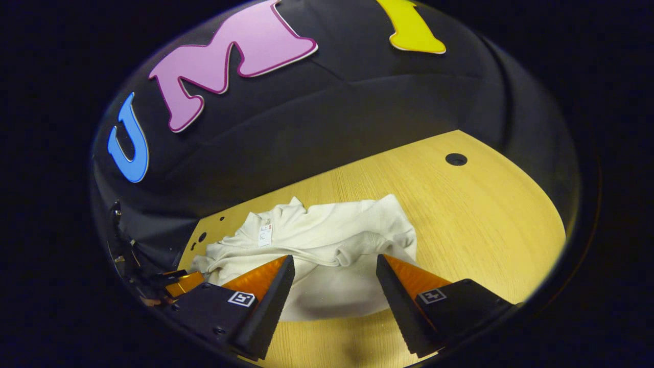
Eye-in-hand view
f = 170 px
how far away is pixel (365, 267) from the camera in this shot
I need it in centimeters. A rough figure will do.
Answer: 19 cm
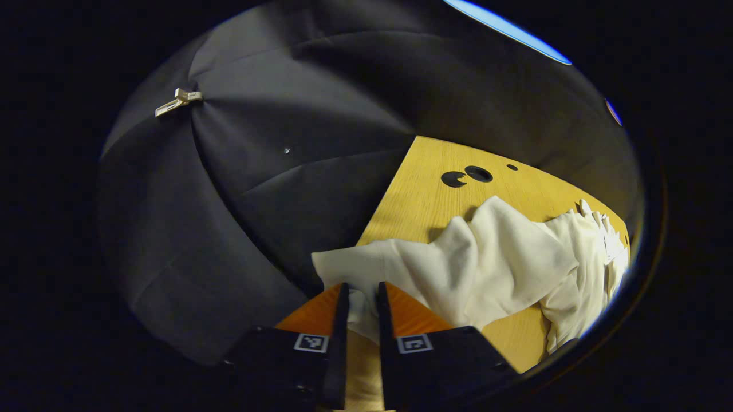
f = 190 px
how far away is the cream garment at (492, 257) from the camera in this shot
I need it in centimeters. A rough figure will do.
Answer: 15 cm
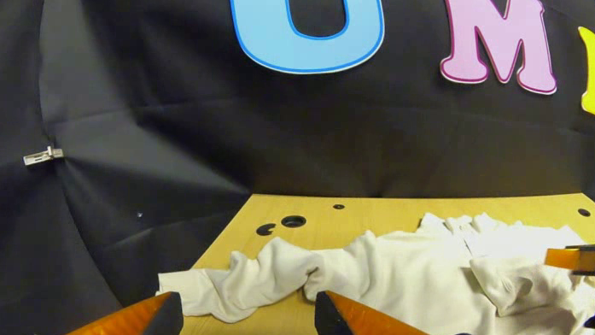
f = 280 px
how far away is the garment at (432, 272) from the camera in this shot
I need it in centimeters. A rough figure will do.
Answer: 37 cm
